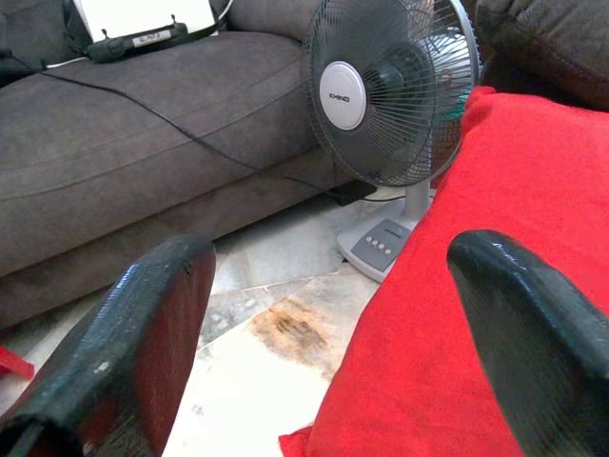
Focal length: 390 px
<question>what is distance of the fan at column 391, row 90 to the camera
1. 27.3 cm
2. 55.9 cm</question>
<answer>2. 55.9 cm</answer>
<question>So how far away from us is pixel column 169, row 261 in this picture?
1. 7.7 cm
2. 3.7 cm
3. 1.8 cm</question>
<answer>1. 7.7 cm</answer>
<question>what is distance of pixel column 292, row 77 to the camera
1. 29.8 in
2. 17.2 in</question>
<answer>1. 29.8 in</answer>
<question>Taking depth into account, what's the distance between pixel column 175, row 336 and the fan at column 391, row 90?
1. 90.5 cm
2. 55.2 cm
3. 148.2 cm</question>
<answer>2. 55.2 cm</answer>
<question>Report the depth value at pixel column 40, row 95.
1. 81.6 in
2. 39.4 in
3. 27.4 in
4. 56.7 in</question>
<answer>3. 27.4 in</answer>
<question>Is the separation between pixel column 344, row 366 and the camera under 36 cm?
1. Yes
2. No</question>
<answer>2. No</answer>
